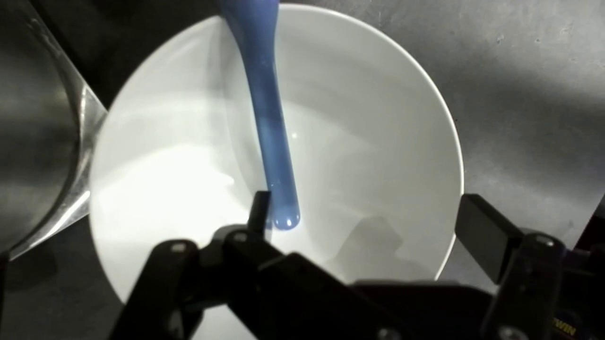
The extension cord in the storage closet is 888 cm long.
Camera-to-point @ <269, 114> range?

The depth is 198 mm.

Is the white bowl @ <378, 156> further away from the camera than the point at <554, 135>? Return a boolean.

False

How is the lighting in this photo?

The lighting is uneven, with a bright glare on the left side of the white dish and darker areas around it.

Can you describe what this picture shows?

A blue utensil lies across a round white dish on a grey surface, with a shiny metal container to the left and black gripper parts along the bottom.

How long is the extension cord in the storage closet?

888 cm

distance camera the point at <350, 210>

Looks like 242 mm.

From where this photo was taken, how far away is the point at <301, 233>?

Estimated at 244 mm.

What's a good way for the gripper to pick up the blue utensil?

Grip it gently by the handle.

